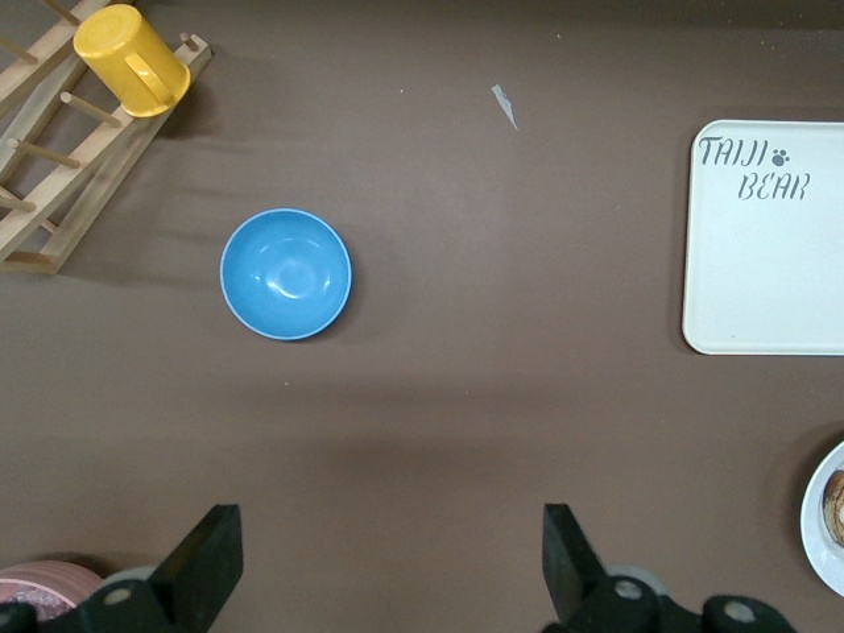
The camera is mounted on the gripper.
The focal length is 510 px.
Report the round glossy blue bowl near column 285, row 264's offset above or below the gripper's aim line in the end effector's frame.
0.091 m up
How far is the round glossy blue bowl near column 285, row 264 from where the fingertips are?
0.439 m
